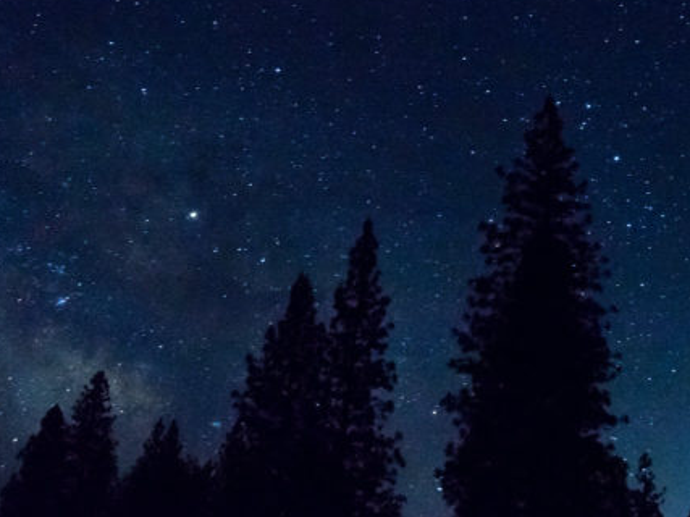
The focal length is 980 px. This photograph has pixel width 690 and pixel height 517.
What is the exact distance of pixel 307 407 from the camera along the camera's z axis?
36.1 metres

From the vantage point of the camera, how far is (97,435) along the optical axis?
195 ft

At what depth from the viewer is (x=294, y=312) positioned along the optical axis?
40458 millimetres

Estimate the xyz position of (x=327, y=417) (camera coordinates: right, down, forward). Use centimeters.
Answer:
(-42, 545, 3532)

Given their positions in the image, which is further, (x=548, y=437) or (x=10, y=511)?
(x=10, y=511)

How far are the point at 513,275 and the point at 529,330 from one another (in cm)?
197

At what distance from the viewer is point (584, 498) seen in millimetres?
26957

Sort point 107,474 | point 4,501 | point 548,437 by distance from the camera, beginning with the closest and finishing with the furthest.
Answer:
point 548,437
point 107,474
point 4,501

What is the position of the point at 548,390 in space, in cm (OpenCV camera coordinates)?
(578, 373, 2762)

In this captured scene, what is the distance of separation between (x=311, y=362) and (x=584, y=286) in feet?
40.3

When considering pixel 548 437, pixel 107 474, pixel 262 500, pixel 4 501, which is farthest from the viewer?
pixel 4 501

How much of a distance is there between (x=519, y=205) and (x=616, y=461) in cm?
796

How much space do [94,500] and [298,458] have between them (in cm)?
1648

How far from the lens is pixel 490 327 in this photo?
29194 mm

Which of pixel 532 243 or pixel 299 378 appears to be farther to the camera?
pixel 299 378

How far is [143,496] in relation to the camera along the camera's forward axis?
132 ft

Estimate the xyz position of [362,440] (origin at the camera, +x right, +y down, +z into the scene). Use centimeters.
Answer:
(79, 622, 3510)

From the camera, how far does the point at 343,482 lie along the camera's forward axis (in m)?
34.1

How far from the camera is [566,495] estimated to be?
26.9 metres

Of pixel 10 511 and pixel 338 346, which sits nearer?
pixel 338 346

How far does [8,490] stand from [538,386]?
1888 inches

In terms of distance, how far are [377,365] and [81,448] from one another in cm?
2664

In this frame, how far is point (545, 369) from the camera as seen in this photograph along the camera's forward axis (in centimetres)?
2774
